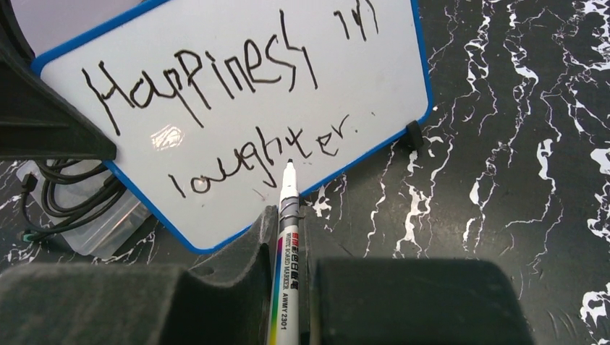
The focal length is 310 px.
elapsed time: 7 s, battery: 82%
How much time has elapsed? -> 7 seconds have elapsed.
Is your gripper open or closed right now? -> Closed, around a marker.
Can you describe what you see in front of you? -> My gripper is holding a marker against a blue-edged whiteboard with handwritten words on it, above a black surface with white marble-like veins.
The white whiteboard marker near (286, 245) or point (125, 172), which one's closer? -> the white whiteboard marker near (286, 245)
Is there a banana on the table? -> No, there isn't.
